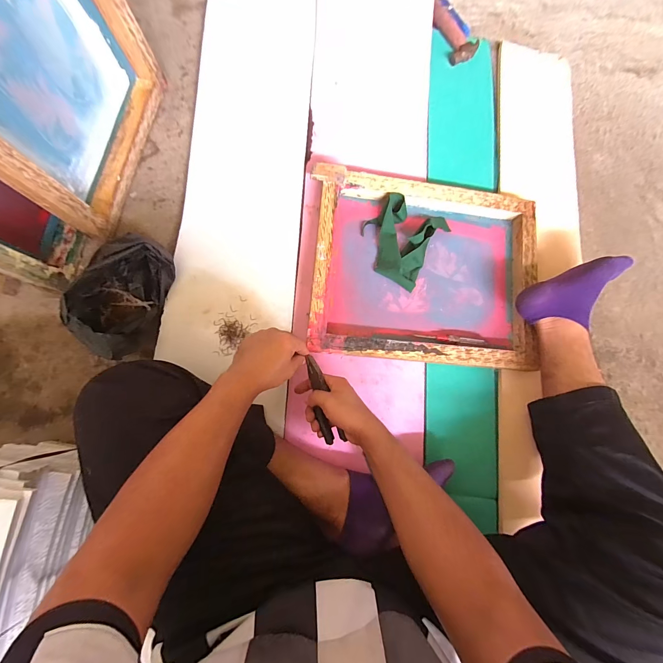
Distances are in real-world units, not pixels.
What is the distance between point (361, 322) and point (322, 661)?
0.477 metres

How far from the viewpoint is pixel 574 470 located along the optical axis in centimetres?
48.1

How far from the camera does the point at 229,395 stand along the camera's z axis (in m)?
0.409

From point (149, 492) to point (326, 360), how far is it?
1.163 feet

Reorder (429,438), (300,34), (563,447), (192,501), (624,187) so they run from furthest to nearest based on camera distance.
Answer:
1. (624,187)
2. (300,34)
3. (429,438)
4. (563,447)
5. (192,501)

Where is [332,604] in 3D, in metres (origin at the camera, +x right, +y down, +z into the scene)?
(0.001, 0.301, 0.348)

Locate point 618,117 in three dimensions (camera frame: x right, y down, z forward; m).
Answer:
(0.702, -0.524, 0.773)

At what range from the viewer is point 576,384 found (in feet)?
1.729

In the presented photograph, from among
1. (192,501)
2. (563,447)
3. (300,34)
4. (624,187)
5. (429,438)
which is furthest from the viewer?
(624,187)

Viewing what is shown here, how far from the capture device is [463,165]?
2.304ft

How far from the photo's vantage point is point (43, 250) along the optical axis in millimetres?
545

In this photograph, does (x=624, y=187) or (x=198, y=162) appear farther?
(x=624, y=187)

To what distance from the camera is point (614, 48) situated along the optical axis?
2.638ft

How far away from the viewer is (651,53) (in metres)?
0.815

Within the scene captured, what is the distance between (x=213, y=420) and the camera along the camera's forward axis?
38.8 centimetres

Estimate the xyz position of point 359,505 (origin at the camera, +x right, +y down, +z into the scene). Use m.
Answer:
(0.046, 0.285, 0.518)

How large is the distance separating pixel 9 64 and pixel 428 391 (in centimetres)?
79.4

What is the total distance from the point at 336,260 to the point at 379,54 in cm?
49.7

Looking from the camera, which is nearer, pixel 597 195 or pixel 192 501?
pixel 192 501

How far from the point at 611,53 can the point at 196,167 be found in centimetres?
106.8

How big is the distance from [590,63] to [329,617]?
1268mm

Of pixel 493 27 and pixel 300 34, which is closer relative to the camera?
pixel 300 34

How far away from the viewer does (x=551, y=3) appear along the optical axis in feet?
2.684
